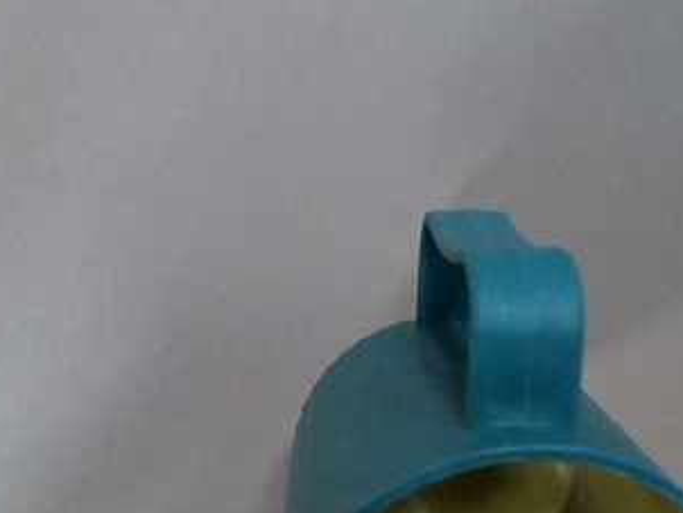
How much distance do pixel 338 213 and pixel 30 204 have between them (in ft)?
0.349

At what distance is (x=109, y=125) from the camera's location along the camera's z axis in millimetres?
298

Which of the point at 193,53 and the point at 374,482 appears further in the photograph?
the point at 193,53

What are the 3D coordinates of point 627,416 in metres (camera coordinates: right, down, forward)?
(0.104, 0.059, 0.316)

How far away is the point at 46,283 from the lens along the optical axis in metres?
0.307

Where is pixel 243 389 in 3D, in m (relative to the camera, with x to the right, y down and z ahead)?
(-0.036, 0.048, 0.315)

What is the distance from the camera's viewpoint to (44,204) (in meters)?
0.304

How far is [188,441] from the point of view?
1.040 ft

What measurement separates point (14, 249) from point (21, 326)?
2.7cm

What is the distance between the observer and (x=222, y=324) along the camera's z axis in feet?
1.022

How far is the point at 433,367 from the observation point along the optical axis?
16.7 centimetres

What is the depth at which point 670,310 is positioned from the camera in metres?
0.310

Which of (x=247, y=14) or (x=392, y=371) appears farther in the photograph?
(x=247, y=14)

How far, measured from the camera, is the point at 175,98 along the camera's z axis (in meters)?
0.297

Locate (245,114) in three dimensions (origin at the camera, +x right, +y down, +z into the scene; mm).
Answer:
(-32, -48, 298)

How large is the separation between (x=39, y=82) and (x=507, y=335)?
0.724 feet

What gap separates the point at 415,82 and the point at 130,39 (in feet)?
0.313

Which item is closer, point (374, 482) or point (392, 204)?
point (374, 482)

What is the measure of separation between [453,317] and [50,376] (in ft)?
0.596

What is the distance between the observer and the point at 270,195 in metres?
0.303

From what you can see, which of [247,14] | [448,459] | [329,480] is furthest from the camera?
[247,14]

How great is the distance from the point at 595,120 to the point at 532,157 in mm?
24

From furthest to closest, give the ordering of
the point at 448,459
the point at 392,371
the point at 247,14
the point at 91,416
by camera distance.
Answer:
the point at 91,416, the point at 247,14, the point at 392,371, the point at 448,459
